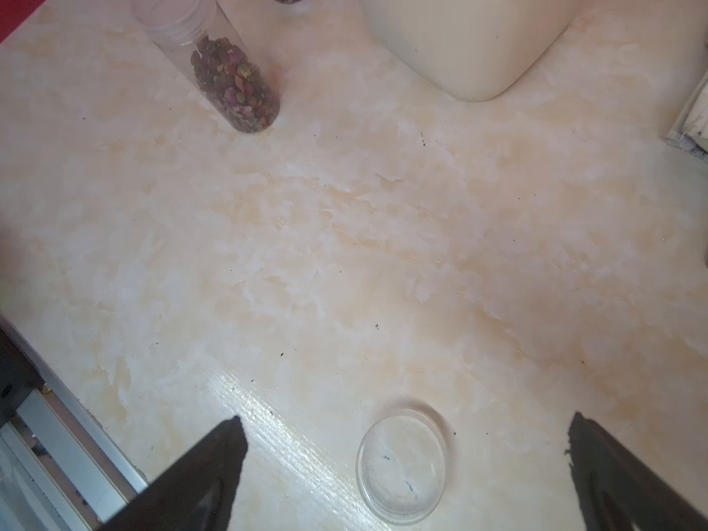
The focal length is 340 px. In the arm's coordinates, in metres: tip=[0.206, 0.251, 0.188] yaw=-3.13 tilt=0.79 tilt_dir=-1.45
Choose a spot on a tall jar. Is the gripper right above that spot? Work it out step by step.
Tall jar: pixel (179, 13)
Going straight down, the gripper lands at: (430, 394)
Gap right in the picture ≈ -0.171 m
Gap up in the picture ≈ 0.240 m
Picture right, in the arm's axes = (cos(yaw), sin(yaw)) = (cos(-3.13), sin(-3.13)) = (-1.000, -0.012)
Picture up, in the arm's axes = (-sin(yaw), cos(yaw)) = (0.012, -1.000)
Move = gap right × picture right + gap up × picture up = -0.171 × (-1.000, -0.012) + 0.240 × (0.012, -1.000) = (0.174, -0.238) m
Goal = tip + move = (0.206, 0.251) + (0.174, -0.238) = (0.380, 0.013) m
Length of the move = √(0.174² + (-0.238)²) = 0.295 m
Lined up (within 0.02 m)? 0.295 ≥ 0.02, so no
